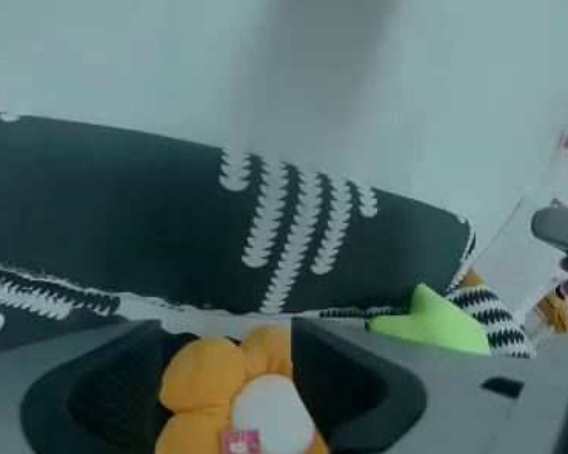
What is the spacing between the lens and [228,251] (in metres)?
0.388

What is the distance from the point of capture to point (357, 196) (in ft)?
1.496

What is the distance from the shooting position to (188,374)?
0.935 ft

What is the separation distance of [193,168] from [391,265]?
491 mm

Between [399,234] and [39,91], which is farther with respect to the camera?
[399,234]

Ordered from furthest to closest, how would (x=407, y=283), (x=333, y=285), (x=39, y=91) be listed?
(x=407, y=283)
(x=333, y=285)
(x=39, y=91)

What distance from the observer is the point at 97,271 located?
328mm

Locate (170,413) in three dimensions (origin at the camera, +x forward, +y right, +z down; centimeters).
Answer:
(26.0, -14.5, 27.2)

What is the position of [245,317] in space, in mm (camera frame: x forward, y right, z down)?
(465, -74, 189)

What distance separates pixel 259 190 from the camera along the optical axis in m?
0.368

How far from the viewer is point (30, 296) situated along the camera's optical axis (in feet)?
0.853

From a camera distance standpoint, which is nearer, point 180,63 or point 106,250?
point 180,63

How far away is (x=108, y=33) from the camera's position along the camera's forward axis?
0.204 m

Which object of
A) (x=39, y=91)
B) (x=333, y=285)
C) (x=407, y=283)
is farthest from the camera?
(x=407, y=283)

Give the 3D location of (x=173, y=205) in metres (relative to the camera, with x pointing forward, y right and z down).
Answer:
(0.327, -0.168, -0.032)

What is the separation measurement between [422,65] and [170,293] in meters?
0.637

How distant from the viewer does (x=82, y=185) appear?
26.4cm

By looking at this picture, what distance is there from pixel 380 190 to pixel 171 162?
0.424 m

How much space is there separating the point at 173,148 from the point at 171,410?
384 millimetres

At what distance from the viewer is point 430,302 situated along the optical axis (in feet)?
1.830

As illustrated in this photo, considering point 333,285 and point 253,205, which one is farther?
point 333,285

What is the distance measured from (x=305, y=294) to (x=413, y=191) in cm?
34.9

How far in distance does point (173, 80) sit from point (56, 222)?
0.989 feet
